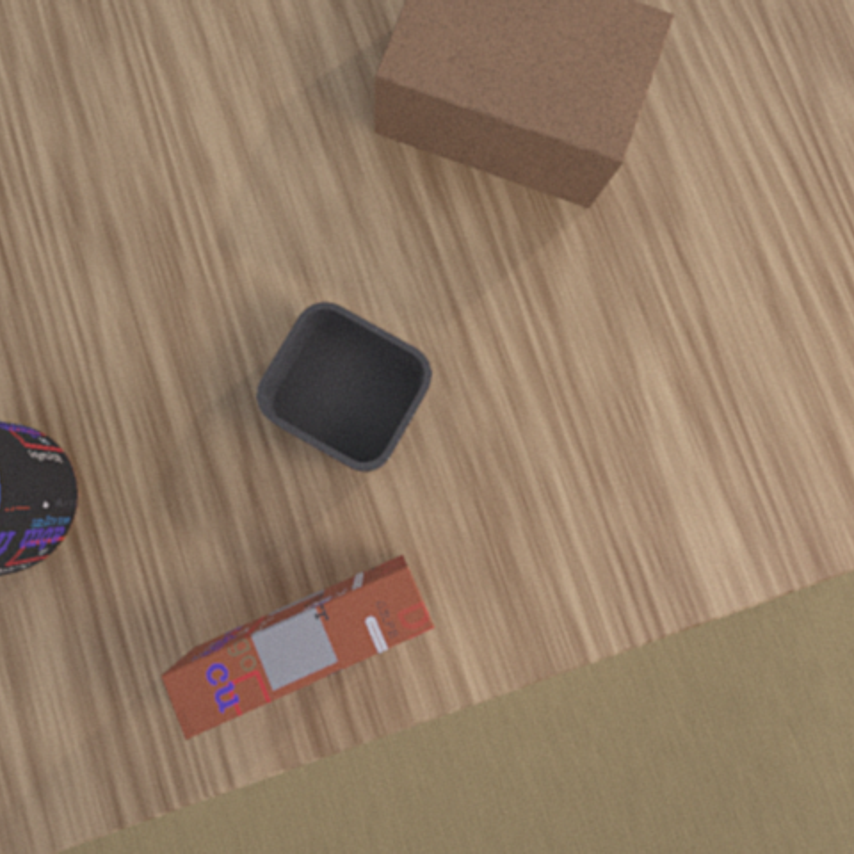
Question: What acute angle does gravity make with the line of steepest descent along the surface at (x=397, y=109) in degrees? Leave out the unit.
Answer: 0

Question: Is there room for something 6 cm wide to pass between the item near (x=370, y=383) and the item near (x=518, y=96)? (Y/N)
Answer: Y

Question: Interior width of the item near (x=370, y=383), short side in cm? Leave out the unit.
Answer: 6

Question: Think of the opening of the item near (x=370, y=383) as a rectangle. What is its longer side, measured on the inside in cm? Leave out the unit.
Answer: 6

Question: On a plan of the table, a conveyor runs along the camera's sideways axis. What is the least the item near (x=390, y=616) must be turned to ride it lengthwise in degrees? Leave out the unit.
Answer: 24

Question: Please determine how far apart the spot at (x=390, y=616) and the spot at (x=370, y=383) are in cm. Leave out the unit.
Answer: 12

